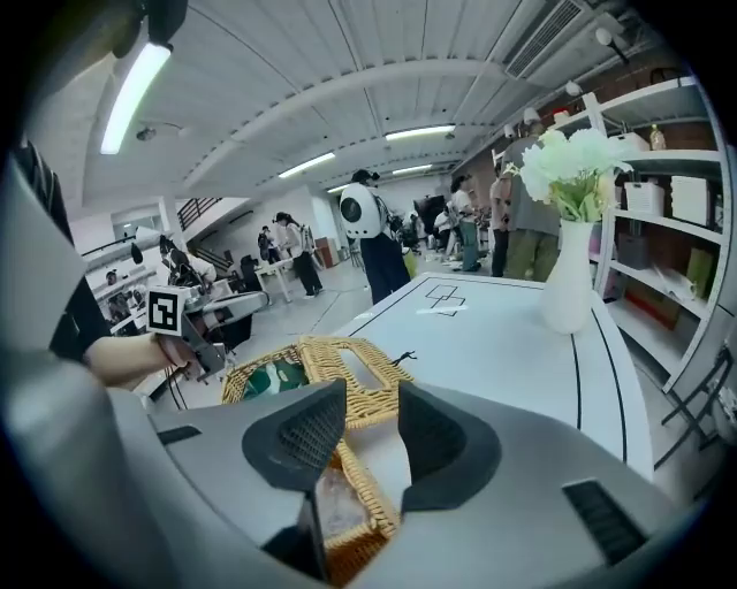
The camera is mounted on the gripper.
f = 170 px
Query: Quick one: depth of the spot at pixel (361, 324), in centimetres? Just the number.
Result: 43.6
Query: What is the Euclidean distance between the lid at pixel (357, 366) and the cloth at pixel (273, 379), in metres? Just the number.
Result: 0.143
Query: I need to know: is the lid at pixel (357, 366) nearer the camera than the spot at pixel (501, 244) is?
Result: Yep
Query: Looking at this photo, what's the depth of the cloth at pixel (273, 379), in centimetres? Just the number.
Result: 19.9
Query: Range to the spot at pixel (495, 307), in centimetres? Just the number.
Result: 36.9
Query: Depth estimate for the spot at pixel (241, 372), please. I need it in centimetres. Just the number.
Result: 20.7
